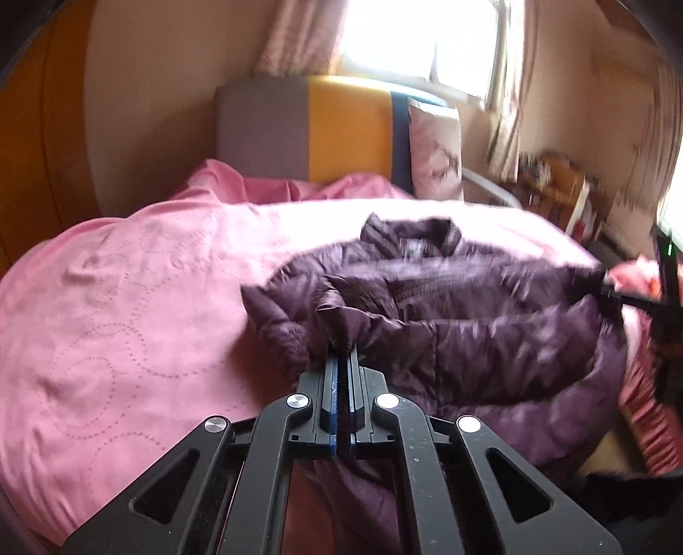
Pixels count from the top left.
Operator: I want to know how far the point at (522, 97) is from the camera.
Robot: 116.1 cm
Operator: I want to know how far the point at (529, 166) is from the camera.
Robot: 165.1 cm
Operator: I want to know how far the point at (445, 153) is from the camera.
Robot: 105.7 cm
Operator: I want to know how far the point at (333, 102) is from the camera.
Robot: 92.9 cm
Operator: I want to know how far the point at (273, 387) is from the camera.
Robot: 20.5 cm
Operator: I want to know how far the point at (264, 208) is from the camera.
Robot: 47.3 cm
